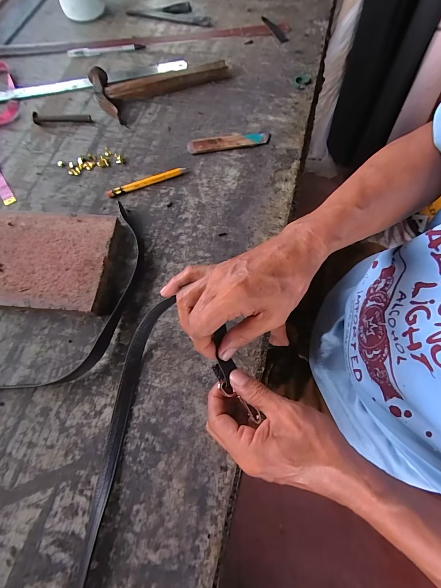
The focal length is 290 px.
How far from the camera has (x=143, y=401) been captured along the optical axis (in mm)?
322

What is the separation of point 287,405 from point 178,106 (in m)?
0.52

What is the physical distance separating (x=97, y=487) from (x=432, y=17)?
170.1 cm

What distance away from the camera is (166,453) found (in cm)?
30.2

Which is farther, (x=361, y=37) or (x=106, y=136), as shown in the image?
(x=361, y=37)

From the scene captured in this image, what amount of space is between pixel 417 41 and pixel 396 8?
15.2 cm

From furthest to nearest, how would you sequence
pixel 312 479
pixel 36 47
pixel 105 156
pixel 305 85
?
pixel 36 47, pixel 305 85, pixel 105 156, pixel 312 479

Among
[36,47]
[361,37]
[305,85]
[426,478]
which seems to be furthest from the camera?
[361,37]

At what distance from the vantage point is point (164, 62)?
1.806 ft

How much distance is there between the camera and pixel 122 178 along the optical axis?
0.45m

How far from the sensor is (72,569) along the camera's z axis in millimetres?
267

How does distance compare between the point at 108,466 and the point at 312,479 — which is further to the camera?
the point at 108,466

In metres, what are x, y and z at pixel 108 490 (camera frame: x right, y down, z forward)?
(-0.113, 0.197, 0.289)

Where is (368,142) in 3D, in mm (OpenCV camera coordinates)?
(733, -750, 1423)

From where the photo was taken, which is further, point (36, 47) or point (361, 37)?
point (361, 37)

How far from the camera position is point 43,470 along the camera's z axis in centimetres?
29.9

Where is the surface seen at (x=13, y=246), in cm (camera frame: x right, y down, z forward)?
(-27.4, -6.3, 38.2)

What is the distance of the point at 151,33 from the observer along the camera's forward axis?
59.8cm

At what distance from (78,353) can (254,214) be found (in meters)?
0.29

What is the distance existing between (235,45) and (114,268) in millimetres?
521

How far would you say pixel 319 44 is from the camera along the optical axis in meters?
0.57

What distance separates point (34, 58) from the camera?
22.87 inches

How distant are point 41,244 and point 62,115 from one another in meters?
0.27
